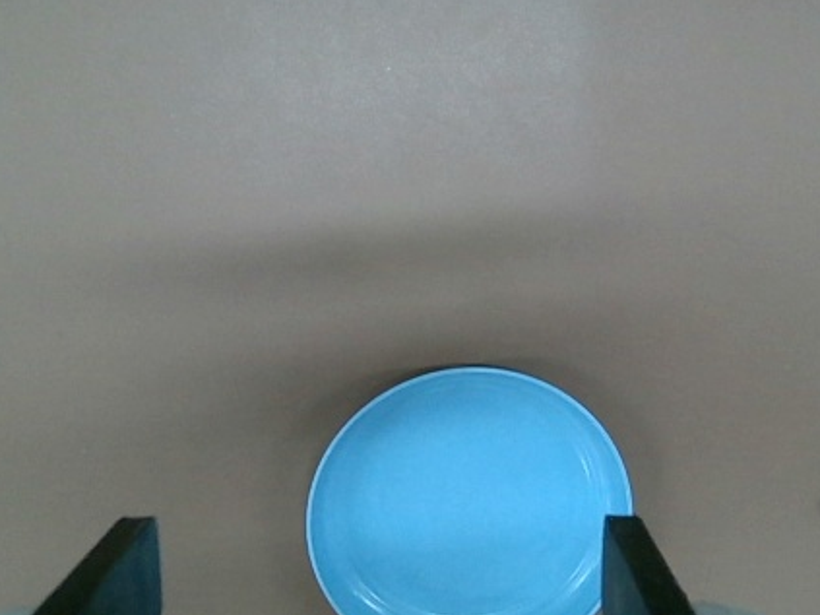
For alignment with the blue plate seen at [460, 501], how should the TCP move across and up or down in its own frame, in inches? Shift 1 inch right and 5 inches down.
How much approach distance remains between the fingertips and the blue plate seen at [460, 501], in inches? About 12 inches.
